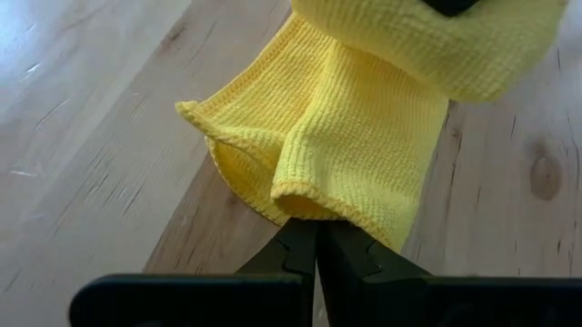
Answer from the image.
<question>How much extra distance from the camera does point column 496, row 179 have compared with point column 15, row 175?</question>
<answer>Around 0.035 m, I think.</answer>
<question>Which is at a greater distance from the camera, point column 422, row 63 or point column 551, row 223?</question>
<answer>Point column 551, row 223, it's more distant.</answer>
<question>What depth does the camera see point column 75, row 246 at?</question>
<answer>Roughly 0.104 m from the viewpoint.</answer>
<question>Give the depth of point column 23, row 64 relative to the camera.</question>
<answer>I'd say 0.121 m.</answer>
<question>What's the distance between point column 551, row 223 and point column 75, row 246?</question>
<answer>~0.205 m</answer>
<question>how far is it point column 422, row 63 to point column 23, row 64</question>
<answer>Around 0.154 m, point to point.</answer>
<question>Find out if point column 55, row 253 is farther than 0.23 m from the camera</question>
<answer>No</answer>
